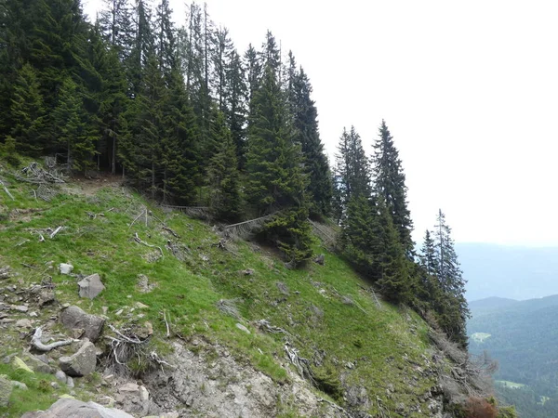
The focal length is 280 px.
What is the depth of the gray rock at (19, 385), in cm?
630.7
